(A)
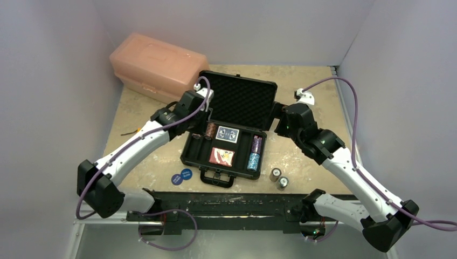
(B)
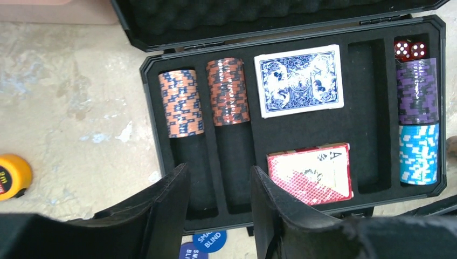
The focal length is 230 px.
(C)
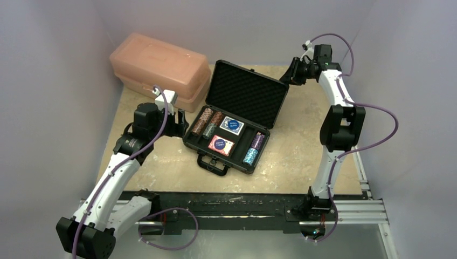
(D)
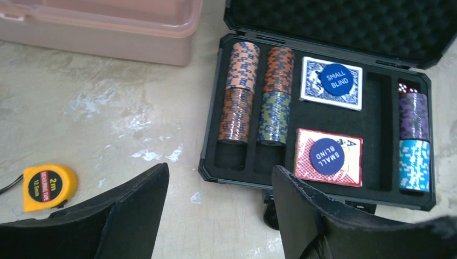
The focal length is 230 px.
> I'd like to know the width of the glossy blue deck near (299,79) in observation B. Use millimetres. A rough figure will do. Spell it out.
ninety millimetres
